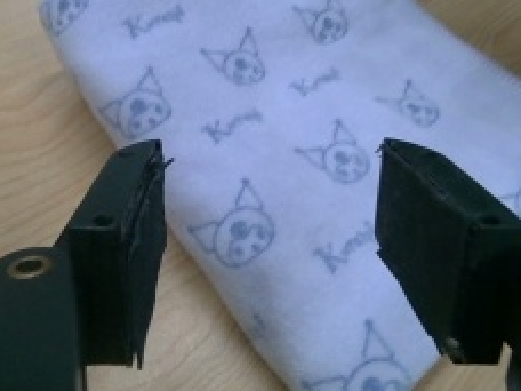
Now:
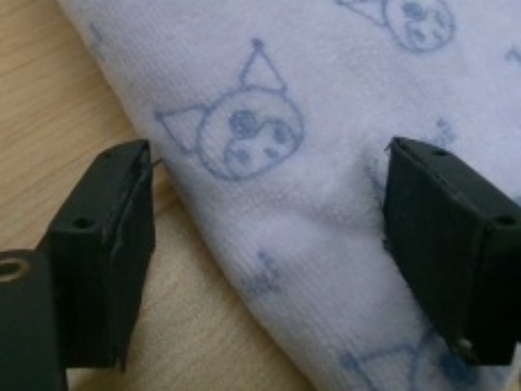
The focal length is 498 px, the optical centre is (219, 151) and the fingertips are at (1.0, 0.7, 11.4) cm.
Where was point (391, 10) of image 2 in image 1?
[328, 158]
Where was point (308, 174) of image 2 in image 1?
[277, 258]
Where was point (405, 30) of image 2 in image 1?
[336, 171]
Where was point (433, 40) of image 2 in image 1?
[353, 175]
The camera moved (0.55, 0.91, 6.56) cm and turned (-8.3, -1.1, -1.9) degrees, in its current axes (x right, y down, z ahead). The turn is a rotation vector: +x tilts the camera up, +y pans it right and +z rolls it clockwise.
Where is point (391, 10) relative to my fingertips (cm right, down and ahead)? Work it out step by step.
In image 1: (328, 158)
Lens distortion: small
Corrected for the turn = (328, 158) rotated by (8.3, 1.1, 1.9) degrees = (340, 89)
Shift in y = 89 - 10 = 79 px
Pixels from centre = 89 - 151 = -62 px
Depth = (focal length · move down - pixels from centre · move ahead) / shift = (498 · 0.91 - (-62) · 6.56) / 79 = (453.18 - (-406.72)) / 79 = 859.9 / 79 = 10.9 cm
Right of the camera = (x - centre x) · depth / focal length = (391 - 219) · 10.9 / 498 = 3.8 cm
Down from the camera = (y - centre y) · depth / focal length = (10 - 151) · 10.9 / 498 = -3.1 cm
Offset = (right, down, depth) - fingertips = (3.8, -3.1, 10.9) - (1.0, 0.7, 11.4) = (2.8, -3.8, -0.5) cm
If I closed now, would that point be between the fingertips? no
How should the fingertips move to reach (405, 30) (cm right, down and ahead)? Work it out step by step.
In image 1: (336, 171)
Lens distortion: small
Corrected for the turn = (336, 171) rotated by (8.3, 1.1, 1.9) degrees = (347, 103)
Shift in y = 103 - 30 = 73 px
Pixels from centre = 103 - 151 = -48 px
Depth = (focal length · move down - pixels from centre · move ahead) / shift = (498 · 0.91 - (-48) · 6.56) / 73 = (453.18 - (-314.88)) / 73 = 768.06 / 73 = 10.5 cm
Right of the camera = (x - centre x) · depth / focal length = (405 - 219) · 10.5 / 498 = 3.9 cm
Down from the camera = (y - centre y) · depth / focal length = (30 - 151) · 10.5 / 498 = -2.6 cm
Offset = (right, down, depth) - fingertips = (3.9, -2.6, 10.5) - (1.0, 0.7, 11.4) = (2.9, -3.3, -0.9) cm
If I closed now, would that point be between the fingertips? no
